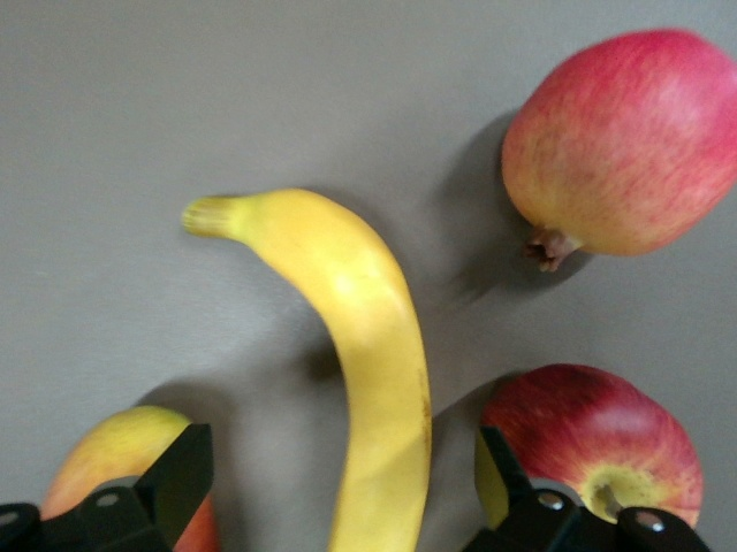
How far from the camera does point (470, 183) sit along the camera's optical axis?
0.652ft

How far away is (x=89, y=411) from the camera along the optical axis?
203mm

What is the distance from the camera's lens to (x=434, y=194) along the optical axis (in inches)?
7.84

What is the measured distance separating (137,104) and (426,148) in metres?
0.130

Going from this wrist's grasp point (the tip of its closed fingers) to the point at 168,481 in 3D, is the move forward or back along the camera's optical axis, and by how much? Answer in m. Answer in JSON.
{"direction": "back", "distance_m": 0.046}

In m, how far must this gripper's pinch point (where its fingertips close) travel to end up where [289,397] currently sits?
0.049

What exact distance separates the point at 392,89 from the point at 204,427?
157 mm

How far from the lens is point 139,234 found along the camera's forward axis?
0.200 meters

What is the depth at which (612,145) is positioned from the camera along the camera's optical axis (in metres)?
0.132

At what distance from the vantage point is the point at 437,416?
20.5cm

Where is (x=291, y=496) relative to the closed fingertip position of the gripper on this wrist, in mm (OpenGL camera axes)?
(-27, -38, -41)

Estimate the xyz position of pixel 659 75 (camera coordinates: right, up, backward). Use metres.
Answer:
(0.084, 0.060, -0.129)

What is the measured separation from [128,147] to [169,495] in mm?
151

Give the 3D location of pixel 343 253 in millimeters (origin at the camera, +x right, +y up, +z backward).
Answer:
(-10, 10, -164)

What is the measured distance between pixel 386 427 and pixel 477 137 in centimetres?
12.9

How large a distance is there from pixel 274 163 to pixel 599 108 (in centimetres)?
13.0

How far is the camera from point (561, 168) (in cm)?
14.2

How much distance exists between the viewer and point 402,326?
0.532ft

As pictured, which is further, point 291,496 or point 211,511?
point 291,496

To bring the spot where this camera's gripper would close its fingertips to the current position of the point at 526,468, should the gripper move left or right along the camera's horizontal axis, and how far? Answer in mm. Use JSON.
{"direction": "right", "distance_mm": 60}

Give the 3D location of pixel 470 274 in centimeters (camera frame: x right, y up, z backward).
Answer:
(4.4, 0.3, -20.1)

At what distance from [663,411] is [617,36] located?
12.4cm

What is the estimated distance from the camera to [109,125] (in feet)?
0.647
